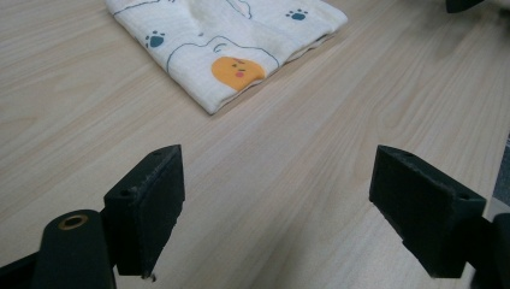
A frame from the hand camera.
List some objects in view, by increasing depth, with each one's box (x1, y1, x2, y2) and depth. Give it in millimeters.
black object: [0, 146, 185, 289], 64 mm
black object: [369, 146, 510, 289], 81 mm
white patterned cloth: [106, 0, 346, 114], 189 mm

